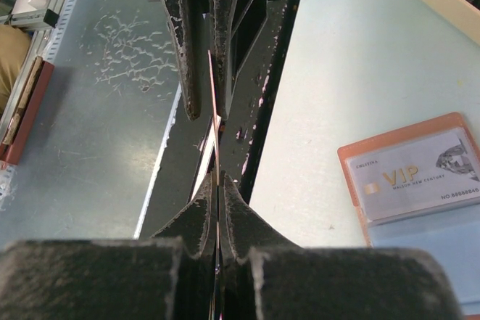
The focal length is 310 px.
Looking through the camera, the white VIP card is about 10.4 inches away.
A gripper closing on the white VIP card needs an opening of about 2.2 inches.
